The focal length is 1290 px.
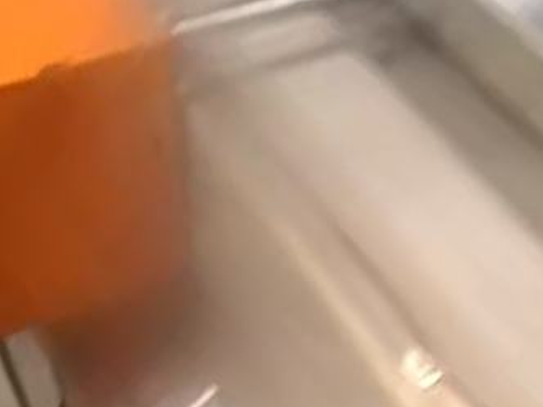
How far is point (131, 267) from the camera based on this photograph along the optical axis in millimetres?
913

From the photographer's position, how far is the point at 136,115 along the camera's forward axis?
2.786 feet

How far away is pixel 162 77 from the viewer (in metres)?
0.845

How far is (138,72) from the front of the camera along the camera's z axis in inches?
32.80

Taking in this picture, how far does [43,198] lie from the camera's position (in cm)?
85.7

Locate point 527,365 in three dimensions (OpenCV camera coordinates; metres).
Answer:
(0.141, 0.090, 0.739)

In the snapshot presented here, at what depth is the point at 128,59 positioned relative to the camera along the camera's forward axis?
0.826 meters

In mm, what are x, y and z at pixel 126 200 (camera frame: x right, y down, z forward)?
(-100, -2, 883)

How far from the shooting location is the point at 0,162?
824mm

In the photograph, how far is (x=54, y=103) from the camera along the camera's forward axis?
81.7 centimetres

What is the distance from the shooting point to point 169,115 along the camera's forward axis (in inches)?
33.89
